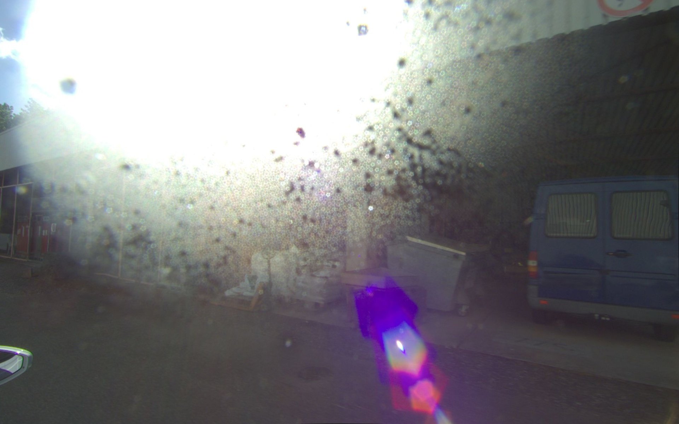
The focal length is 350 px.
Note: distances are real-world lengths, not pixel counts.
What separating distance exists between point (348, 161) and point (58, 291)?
37.2ft

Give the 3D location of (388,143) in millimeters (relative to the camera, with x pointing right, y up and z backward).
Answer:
(1877, 2774, -13439)

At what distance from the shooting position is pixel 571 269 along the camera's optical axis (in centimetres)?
497

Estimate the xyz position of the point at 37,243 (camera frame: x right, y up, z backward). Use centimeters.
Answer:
(-1332, -105, -1530)

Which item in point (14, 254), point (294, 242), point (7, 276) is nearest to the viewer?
point (294, 242)

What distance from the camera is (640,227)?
7125 mm

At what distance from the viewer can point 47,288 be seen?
8415 millimetres

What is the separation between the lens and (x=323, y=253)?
839 cm

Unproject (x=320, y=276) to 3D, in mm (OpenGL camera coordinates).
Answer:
(-412, -1162, -7205)

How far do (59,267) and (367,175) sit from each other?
1311 cm

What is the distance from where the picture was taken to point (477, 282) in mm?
7322

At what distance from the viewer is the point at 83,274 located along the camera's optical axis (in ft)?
33.8

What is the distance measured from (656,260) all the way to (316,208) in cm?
742

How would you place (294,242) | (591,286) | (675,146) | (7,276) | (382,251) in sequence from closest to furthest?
(591,286), (382,251), (294,242), (7,276), (675,146)

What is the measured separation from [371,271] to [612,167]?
12.8m

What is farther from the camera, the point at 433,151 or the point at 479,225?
the point at 479,225

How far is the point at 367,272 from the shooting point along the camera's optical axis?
6.02 meters

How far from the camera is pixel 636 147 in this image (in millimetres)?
11713

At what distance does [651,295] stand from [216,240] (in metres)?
8.44

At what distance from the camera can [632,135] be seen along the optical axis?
34.7 feet

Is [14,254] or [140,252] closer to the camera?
[140,252]

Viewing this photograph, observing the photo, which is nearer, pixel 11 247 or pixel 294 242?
pixel 294 242

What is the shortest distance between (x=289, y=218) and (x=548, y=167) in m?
11.2
